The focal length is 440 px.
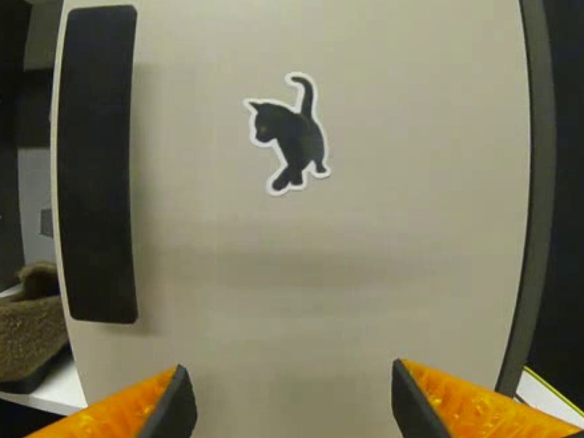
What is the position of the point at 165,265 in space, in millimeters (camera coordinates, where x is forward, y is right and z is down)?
(191, -58, 25)

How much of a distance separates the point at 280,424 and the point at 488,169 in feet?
0.63

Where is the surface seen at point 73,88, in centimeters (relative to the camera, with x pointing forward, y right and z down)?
(13.5, -8.1, -5.2)

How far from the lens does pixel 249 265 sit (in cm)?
19.4

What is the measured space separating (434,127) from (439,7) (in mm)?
70

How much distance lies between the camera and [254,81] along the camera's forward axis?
6.99 inches

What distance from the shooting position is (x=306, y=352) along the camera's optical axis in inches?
8.13

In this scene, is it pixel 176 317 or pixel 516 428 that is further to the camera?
pixel 176 317

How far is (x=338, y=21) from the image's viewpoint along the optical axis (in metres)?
0.18

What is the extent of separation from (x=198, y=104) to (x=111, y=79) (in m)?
0.05

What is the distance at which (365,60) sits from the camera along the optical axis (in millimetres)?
181

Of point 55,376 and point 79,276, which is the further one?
point 55,376

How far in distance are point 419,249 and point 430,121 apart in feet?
0.23

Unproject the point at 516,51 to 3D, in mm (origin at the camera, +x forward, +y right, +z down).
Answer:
(187, 121, -97)

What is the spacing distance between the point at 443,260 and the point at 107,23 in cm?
19.3

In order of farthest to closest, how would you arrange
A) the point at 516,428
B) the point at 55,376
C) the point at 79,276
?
the point at 55,376
the point at 79,276
the point at 516,428

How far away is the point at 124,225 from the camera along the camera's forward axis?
0.15 meters

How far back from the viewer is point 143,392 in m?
0.13

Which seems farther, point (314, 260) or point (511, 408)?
point (314, 260)

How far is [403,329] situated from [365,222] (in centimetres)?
6.9

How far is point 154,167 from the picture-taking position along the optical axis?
18.1 centimetres

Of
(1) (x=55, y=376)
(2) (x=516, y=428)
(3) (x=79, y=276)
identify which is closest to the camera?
(2) (x=516, y=428)

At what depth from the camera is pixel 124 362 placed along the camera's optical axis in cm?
20.0
